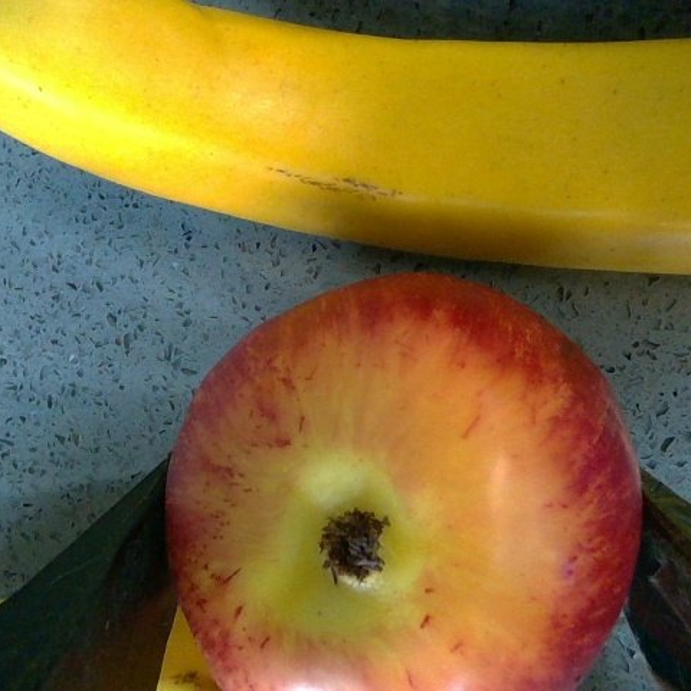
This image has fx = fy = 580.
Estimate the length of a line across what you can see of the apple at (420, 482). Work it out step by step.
True size ≈ 6.2 cm
Endpoints: (167, 482), (639, 482)
Size in pixels = 639 − 167 = 472 px
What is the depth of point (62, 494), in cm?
14.9
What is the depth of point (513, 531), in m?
0.064
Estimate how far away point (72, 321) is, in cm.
15.3
